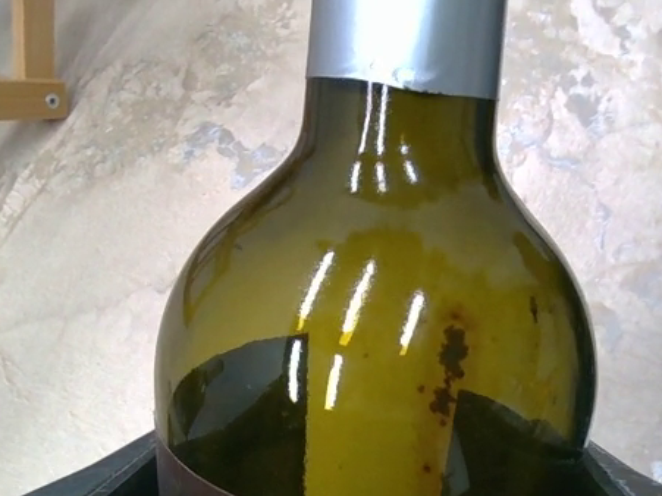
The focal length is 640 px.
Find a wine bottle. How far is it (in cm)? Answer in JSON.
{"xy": [375, 341], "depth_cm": 7.6}
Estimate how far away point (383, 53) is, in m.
0.08
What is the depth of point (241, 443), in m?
0.08
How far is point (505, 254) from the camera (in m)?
0.08
